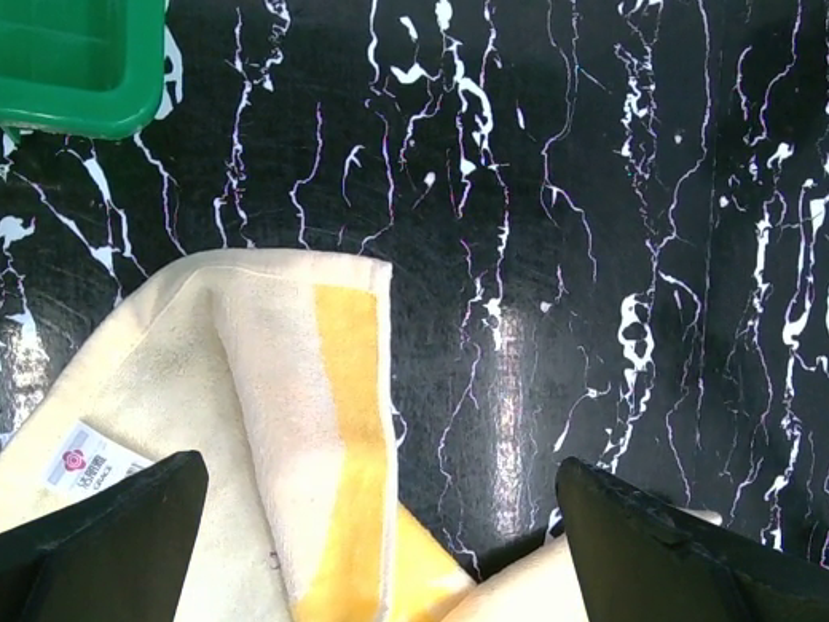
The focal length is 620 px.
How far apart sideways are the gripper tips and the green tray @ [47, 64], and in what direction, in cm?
Maybe 13.0 cm left.
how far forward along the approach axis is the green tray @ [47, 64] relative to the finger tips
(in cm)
The green tray @ [47, 64]: 16.4 cm.
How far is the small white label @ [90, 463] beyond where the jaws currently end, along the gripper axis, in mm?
59 mm or so.
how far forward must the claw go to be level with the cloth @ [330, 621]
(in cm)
2.3 cm or so.
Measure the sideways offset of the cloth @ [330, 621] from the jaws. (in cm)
Around 2.5 cm left.
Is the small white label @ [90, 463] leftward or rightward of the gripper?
Left, as far as I can tell.
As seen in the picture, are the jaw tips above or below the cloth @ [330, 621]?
The jaw tips appear above the cloth @ [330, 621] in the picture.
